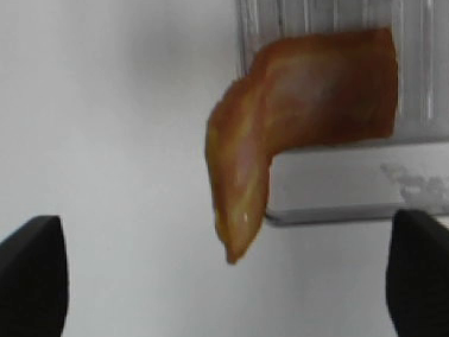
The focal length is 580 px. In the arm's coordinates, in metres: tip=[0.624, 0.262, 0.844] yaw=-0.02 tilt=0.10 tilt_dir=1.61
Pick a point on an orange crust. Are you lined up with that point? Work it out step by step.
Orange crust: at (316, 90)
Spot straight below the gripper: (224, 193)
Offset right in the picture ≈ 0.036 m
Offset up in the picture ≈ 0.008 m
Picture right, in the arm's axes = (cos(yaw), sin(yaw)) = (cos(-0.02), sin(-0.02)) = (1.000, -0.020)
Picture up, in the arm's axes = (-sin(yaw), cos(yaw)) = (0.020, 1.000)
Move = offset right × picture right + offset up × picture up = 0.036 × (1.000, -0.020) + 0.008 × (0.020, 1.000) = (0.036, 0.007) m
Goal = tip + move = (0.624, 0.262) + (0.036, 0.007) = (0.660, 0.269) m
Distance to move = √(0.036² + 0.007²) = 0.037 m
Lined up (within 0.02 m)? 0.037 ≥ 0.02, so no
